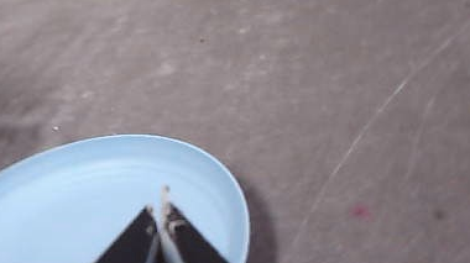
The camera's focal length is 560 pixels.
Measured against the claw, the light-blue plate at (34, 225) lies left.
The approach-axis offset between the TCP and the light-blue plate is 0.18 m.
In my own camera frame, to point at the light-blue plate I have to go down.
